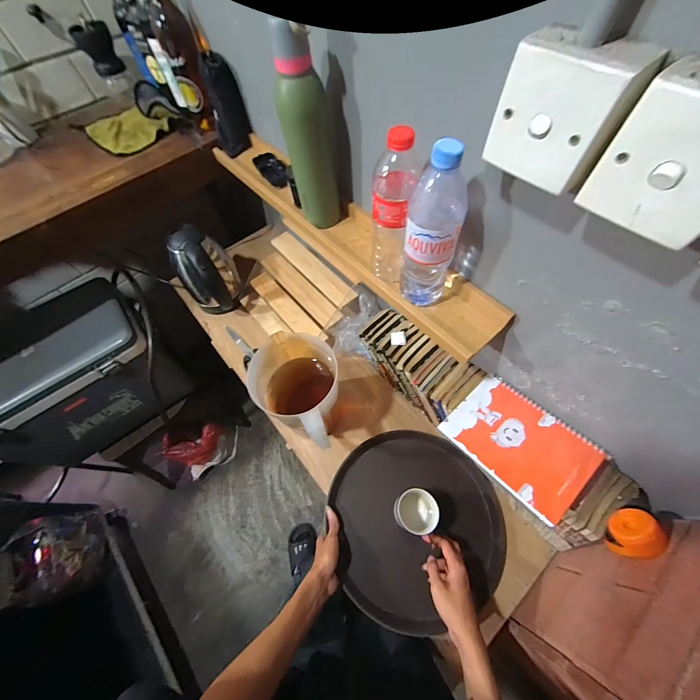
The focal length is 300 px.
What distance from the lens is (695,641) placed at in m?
0.283

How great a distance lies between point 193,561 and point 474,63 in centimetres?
157.6

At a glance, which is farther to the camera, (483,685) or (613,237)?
(483,685)

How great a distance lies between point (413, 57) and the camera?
1.181ft

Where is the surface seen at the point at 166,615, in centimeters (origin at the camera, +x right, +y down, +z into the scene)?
(-64.7, 93.7, 104.9)

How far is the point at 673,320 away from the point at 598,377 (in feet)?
0.413

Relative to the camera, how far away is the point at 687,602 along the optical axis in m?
0.315

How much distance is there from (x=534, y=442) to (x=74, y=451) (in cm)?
126.1

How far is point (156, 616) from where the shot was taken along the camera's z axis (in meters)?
1.027

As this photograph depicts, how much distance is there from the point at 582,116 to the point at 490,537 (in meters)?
0.636

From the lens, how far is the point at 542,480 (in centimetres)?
45.3

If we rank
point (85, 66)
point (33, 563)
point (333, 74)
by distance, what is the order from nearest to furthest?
point (333, 74) → point (85, 66) → point (33, 563)

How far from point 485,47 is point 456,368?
1.509 feet

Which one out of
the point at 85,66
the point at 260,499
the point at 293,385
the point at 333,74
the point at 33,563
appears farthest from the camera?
the point at 260,499

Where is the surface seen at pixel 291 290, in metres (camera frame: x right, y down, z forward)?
(-0.150, -0.152, 0.763)

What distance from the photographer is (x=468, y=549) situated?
1.817 feet

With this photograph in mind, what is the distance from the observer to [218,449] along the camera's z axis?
127.1cm

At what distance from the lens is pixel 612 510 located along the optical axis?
1.444 ft

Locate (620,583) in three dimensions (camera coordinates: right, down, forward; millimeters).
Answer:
(363, 314, 399)

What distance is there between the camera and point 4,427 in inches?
27.25

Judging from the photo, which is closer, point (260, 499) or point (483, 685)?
point (483, 685)

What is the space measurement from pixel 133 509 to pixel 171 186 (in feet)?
4.165
